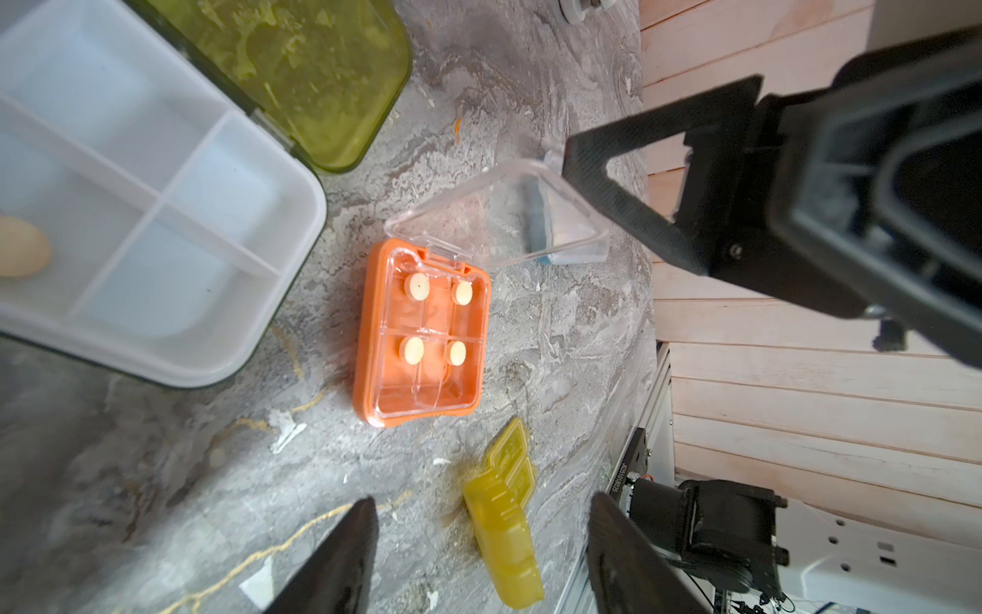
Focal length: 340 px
With the gripper held still, would the lid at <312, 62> need to move right to line up with it?
a. No
b. Yes
Answer:
b
i want the lid at <312, 62> where the orange box at <400, 391> is. how far left/right, up/down and forward/back in camera terms?
a. 2.6 cm to the right, then 10.9 cm down, then 1.9 cm forward
b. 2.6 cm to the left, then 10.9 cm up, then 1.9 cm forward
c. 2.6 cm to the left, then 10.9 cm down, then 1.9 cm forward
d. 2.6 cm to the right, then 10.9 cm up, then 1.9 cm forward
Answer:
a
